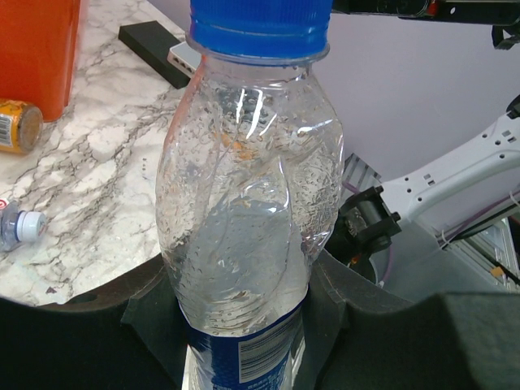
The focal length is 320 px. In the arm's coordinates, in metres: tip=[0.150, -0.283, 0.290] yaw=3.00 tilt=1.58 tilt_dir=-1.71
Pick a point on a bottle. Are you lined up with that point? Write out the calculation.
Bottle: at (244, 204)
Spot straight below the gripper: (138, 366)
Offset right in the image ≈ -0.028 m, ignoring height (the point only appears right of the landing spot because of the viewpoint)
Offset up in the image ≈ -0.034 m, ignoring height (the point only appears above the landing spot because of the viewpoint)
Image right, in the arm's axes = (cos(yaw), sin(yaw)) = (cos(3.00), sin(3.00)) = (-0.990, 0.141)
Image up, in the arm's axes = (-sin(yaw), cos(yaw)) = (-0.141, -0.990)
Move = offset right * image right + offset up * image up = -0.028 * (-0.990, 0.141) + (-0.034) * (-0.141, -0.990) = (0.033, 0.030) m
Target = tip + move = (0.150, -0.283) + (0.033, 0.030) = (0.183, -0.253) m
Length of the move = sqrt(0.033^2 + 0.030^2) = 0.045 m
Lined up (within 0.02 m)? 0.045 >= 0.02, so no
